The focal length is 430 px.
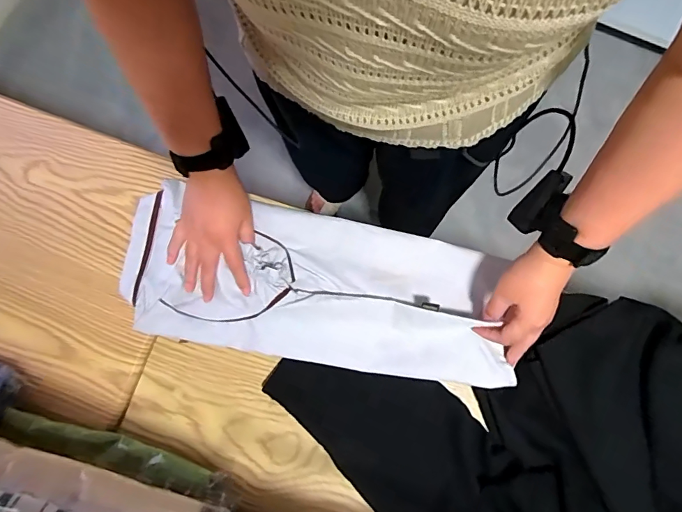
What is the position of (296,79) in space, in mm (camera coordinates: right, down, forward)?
(-40, -157, 383)

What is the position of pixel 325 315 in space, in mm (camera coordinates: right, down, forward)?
(-19, 71, 507)

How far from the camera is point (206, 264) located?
0.512m

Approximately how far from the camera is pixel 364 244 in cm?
54.4

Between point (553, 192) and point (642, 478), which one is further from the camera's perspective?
point (642, 478)

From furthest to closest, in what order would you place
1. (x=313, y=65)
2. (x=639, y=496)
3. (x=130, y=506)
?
(x=639, y=496) > (x=130, y=506) > (x=313, y=65)

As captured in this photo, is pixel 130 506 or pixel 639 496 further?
pixel 639 496

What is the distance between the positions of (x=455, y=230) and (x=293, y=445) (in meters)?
0.956

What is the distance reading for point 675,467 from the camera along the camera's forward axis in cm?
48.2

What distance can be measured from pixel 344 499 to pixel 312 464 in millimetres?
53

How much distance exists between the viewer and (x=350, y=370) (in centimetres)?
51.8

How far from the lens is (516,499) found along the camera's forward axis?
480 millimetres

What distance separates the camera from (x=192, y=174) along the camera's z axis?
45.8 centimetres

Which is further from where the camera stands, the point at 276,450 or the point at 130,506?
the point at 276,450

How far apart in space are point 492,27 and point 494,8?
0.043 feet

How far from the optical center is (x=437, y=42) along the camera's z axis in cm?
24.0

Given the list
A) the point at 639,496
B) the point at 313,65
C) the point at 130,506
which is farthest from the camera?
the point at 639,496

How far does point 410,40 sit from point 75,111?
4.793ft

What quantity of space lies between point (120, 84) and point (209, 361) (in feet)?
4.247

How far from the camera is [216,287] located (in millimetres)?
526

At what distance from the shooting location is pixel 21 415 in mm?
500

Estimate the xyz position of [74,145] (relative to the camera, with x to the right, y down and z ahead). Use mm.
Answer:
(-363, -151, 584)

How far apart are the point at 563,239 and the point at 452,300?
15.4 centimetres
